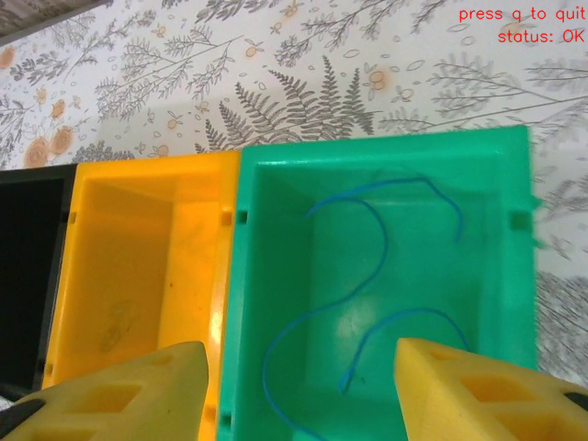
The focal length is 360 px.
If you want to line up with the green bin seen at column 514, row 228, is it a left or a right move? Pretty sure it's right.
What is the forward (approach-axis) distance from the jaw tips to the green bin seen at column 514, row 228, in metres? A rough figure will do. Around 0.04 meters to go.
